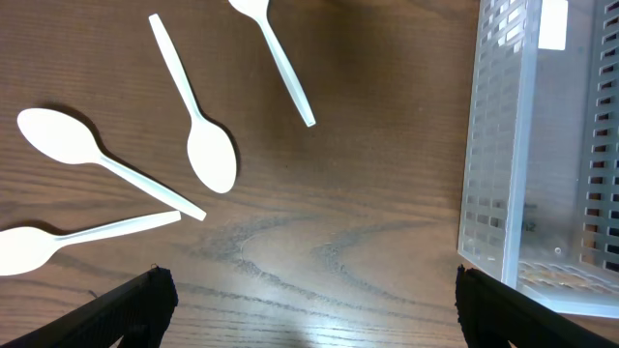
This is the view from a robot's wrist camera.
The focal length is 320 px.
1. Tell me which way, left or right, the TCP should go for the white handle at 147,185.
left
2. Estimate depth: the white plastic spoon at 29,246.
approx. 26.9 centimeters
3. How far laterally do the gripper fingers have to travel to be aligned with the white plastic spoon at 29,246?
24.5 centimeters to the left
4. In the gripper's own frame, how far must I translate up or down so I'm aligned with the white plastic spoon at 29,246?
10.1 centimeters down
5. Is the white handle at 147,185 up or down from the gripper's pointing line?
down
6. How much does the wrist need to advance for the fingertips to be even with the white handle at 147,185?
approx. 17.0 centimeters
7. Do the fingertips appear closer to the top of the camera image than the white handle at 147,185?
no
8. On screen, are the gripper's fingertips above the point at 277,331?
yes
